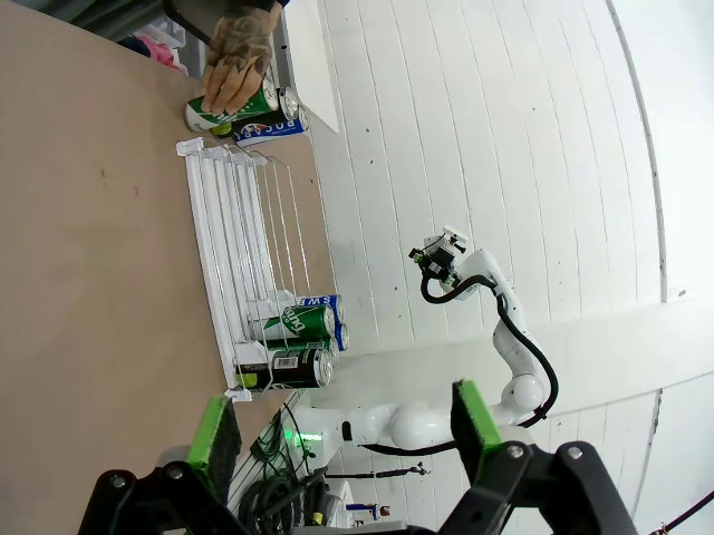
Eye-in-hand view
Pulling the rack at [247, 222] toward the side edge of the photo it's farthest from: left or right? Answer: right
Facing the same way as the lens, would the rack at [247, 222] be off to your left or right? Answer: left
